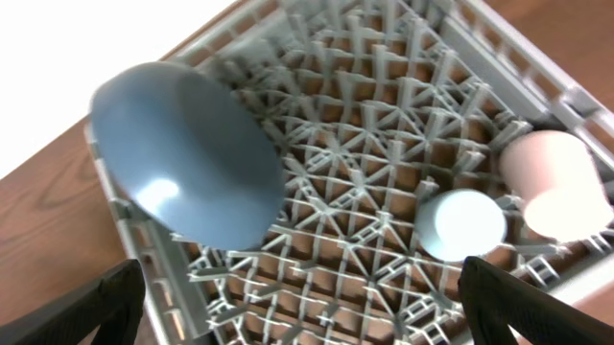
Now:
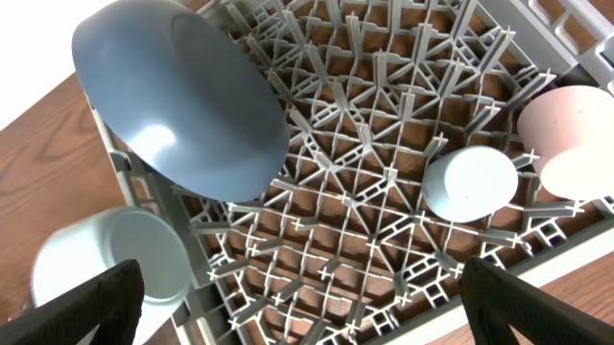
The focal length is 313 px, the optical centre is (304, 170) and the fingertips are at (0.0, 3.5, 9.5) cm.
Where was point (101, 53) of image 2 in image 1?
[117, 116]
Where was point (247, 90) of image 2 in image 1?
[245, 140]
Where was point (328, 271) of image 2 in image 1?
[327, 315]
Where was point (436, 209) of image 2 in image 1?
[429, 249]
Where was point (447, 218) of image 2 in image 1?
[440, 257]
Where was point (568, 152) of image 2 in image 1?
[546, 194]
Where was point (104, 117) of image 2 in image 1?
[110, 168]
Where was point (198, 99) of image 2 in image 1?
[200, 152]
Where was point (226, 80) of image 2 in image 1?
[227, 135]
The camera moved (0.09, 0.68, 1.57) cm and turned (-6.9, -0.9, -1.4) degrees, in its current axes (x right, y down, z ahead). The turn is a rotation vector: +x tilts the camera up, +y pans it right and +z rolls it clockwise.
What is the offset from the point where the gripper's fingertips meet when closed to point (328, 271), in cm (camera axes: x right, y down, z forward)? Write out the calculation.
Match in image 1: (327, 315)
Lens distortion: small
Without the rotation = (327, 315) rotated by (6.9, 0.9, 1.4) degrees = (328, 272)
Disparity in y = 272 − 271 = 1 px, too small to triangulate
Estimated depth ≈ 31.2 cm
Right of the camera = (x − centre x) × depth ÷ focal length = (328 − 304) × 31.2 ÷ 313 = 2.4 cm
Down from the camera = (y − centre y) × depth ÷ focal length = (271 − 170) × 31.2 ÷ 313 = 10.1 cm
From the fingertips = (right, down, depth) − fingertips = (2.4, 10.1, 31.2) − (0.0, 3.5, 9.5) = (2.4, 6.6, 21.7) cm
Between the fingers? no
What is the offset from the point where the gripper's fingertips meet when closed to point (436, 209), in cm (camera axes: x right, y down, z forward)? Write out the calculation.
Match in image 1: (429, 249)
Lens distortion: small
Without the rotation = (429, 249) rotated by (6.9, 0.9, 1.4) degrees = (430, 213)
Disparity in x = 430 − 436 = -6 px, too small to triangulate
Estimated depth ≈ 31.9 cm
Right of the camera = (x − centre x) × depth ÷ focal length = (436 − 304) × 31.9 ÷ 313 = 13.5 cm
Down from the camera = (y − centre y) × depth ÷ focal length = (209 − 170) × 31.9 ÷ 313 = 4.0 cm
From the fingertips = (right, down, depth) − fingertips = (13.5, 4.0, 31.9) − (0.0, 3.5, 9.5) = (13.5, 0.5, 22.4) cm
Between the fingers? no
